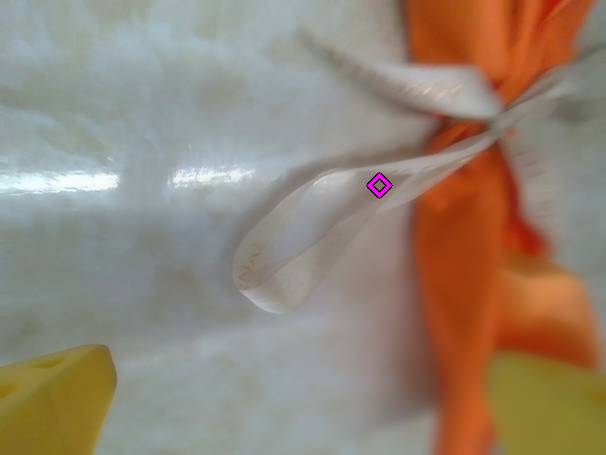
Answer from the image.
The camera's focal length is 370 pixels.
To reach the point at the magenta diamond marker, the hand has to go right.
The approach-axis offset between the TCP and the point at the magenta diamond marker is 16.0 cm.
